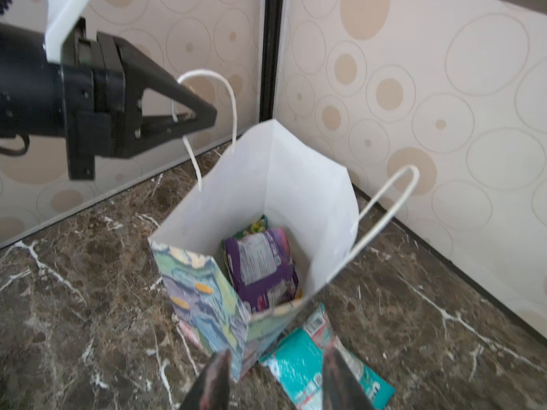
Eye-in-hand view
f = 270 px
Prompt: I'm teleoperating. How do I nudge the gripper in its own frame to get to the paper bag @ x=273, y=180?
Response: 0.4 cm to the left; 5.2 cm down; 31.4 cm forward

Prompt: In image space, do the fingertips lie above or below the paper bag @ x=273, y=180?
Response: Below

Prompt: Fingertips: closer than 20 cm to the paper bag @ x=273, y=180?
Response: No

